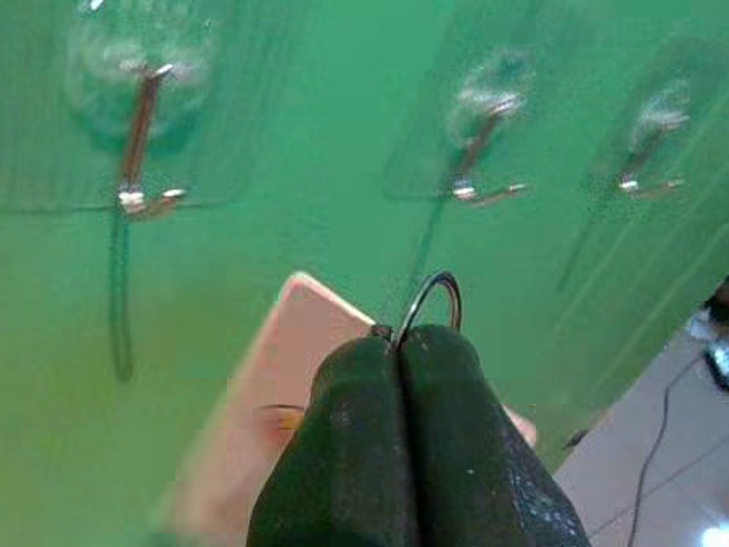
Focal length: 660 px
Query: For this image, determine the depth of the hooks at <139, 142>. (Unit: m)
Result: The depth is 0.125 m.
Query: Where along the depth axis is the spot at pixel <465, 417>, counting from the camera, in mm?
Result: That's 71 mm.
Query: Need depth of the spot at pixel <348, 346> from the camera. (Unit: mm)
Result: It's 91 mm away.
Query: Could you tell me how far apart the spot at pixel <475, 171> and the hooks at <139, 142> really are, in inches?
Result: Straight line: 4.0 in.
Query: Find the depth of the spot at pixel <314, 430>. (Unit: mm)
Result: Roughly 70 mm from the viewpoint.
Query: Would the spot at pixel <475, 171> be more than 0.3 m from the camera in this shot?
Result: Nope.
